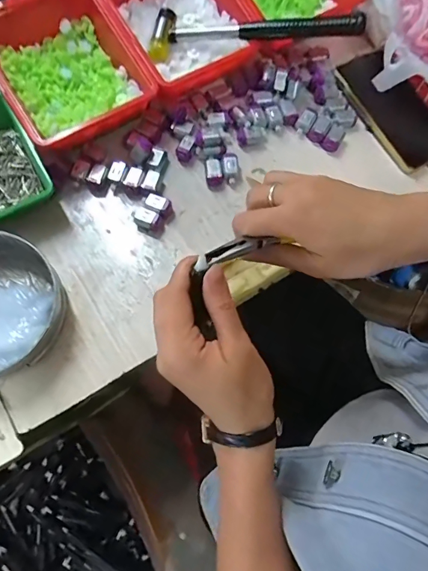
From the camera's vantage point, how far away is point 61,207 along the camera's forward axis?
0.447 m

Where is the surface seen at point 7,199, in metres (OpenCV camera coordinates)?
(-0.214, -0.088, 0.418)

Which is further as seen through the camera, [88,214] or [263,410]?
[88,214]

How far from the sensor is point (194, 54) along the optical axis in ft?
1.618

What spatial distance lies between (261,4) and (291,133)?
0.186m

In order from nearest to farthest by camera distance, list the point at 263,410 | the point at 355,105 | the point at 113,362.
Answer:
the point at 263,410
the point at 113,362
the point at 355,105

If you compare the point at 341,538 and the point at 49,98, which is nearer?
the point at 341,538

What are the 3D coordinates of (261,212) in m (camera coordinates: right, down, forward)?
(0.035, -0.053, 0.294)

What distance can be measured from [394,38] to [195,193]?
0.276m

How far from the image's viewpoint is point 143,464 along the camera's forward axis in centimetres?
95.8

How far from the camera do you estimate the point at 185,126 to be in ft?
1.568

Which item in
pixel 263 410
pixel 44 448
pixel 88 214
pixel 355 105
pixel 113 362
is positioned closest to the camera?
pixel 263 410

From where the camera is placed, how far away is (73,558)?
2.002ft

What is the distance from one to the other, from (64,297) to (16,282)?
5.6cm

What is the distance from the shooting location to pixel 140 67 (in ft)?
1.476

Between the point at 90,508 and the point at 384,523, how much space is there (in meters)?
0.585

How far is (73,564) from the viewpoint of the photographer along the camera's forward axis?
610 millimetres

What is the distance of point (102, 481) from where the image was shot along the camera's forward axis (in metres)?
0.670

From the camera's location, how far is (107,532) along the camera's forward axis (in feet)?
2.089

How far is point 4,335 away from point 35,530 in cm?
45.1

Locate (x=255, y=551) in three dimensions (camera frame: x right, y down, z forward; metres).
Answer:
(0.029, 0.187, 0.269)

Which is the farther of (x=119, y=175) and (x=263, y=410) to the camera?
(x=119, y=175)

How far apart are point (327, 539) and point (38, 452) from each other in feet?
1.963
